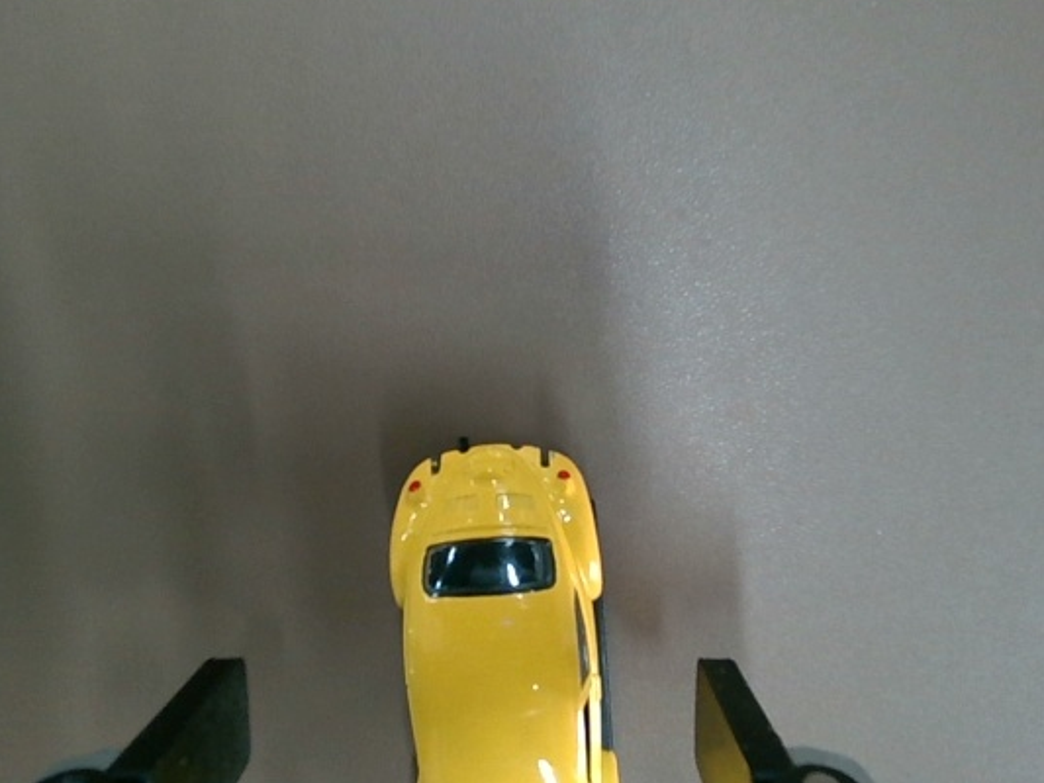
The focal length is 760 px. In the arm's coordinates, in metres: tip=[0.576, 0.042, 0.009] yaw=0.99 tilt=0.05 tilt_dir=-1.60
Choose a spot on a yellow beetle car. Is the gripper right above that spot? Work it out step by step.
Yellow beetle car: pixel (506, 662)
Going straight down, the gripper lands at: (473, 673)
Error right in the picture ≈ 0.008 m
Error up in the picture ≈ 0.009 m
Picture right, in the arm's axes = (cos(yaw), sin(yaw)) = (cos(0.99), sin(0.99)) = (0.549, 0.836)
Picture up, in the arm's axes = (-sin(yaw), cos(yaw)) = (-0.836, 0.549)
Move = error right * picture right + error up * picture up = 0.008 * (0.549, 0.836) + 0.009 * (-0.836, 0.549) = (-0.003, 0.012) m
New position = tip + move = (0.576, 0.042) + (-0.003, 0.012) = (0.573, 0.054) m
Distance to move = sqrt((-0.003)^2 + 0.012^2) = 0.012 m
Lined up (within 0.02 m)? 0.012 < 0.02, so yes
